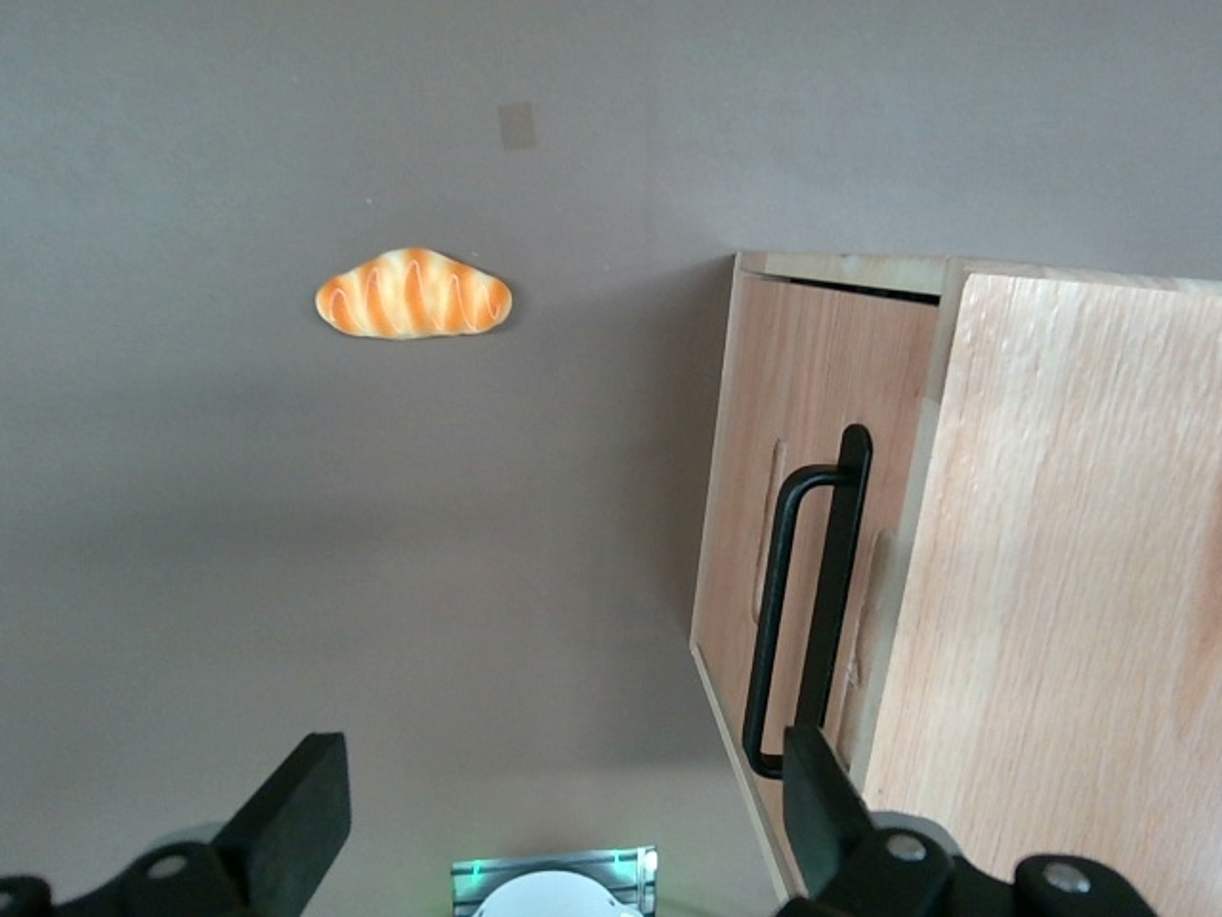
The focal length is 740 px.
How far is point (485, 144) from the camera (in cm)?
52.5
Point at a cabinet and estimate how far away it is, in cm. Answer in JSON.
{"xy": [1070, 633], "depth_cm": 29.8}
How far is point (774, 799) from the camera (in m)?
0.39
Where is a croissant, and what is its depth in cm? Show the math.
Position in the image: (415, 295)
Edge pixels: (315, 299), (508, 287)
Apparent size = √((508 - 315)² + (299 - 287)²) = 193 px
Real size ≈ 13.5 cm
Distance from the camera = focal length · real size / apparent size = 740 · 13.5 / 193 = 51.8 cm
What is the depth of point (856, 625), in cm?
33.3
